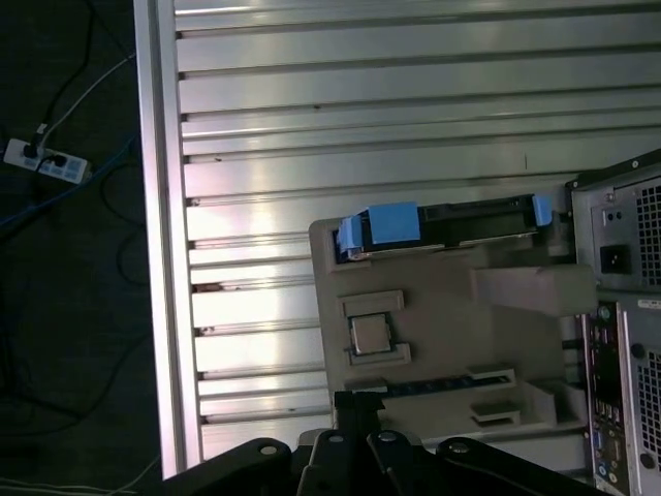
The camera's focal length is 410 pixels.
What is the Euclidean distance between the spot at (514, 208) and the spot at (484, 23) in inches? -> About 10.3 in
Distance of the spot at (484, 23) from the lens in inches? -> About 15.4 in
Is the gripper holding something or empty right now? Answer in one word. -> Empty
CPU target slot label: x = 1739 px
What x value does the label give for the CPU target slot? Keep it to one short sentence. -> The label gives x as 1739 px.
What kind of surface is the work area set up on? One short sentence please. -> It's a ribbed silver metal surface with long parallel grooves.
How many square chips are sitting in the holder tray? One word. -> One
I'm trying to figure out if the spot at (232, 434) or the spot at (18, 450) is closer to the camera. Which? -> The spot at (232, 434)
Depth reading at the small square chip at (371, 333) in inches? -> About 14.2 in
